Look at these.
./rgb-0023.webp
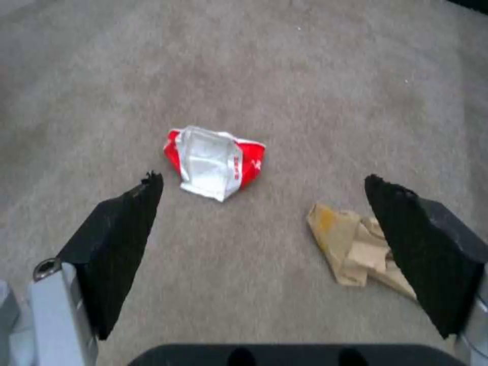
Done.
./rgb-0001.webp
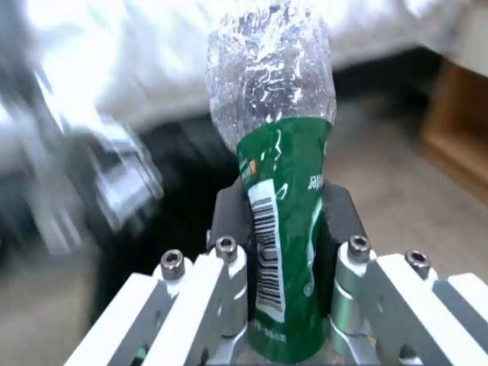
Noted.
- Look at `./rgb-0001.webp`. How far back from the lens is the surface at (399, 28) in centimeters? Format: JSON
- {"estimate_cm": 74.0}
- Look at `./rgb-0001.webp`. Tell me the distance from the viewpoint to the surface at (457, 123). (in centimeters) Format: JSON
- {"estimate_cm": 102.3}
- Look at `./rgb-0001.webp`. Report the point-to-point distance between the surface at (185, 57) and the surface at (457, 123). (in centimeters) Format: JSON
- {"estimate_cm": 106.1}
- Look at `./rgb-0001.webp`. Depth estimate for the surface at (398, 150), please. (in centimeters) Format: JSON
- {"estimate_cm": 103.8}
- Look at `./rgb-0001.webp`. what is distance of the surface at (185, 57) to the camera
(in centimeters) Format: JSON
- {"estimate_cm": 52.5}
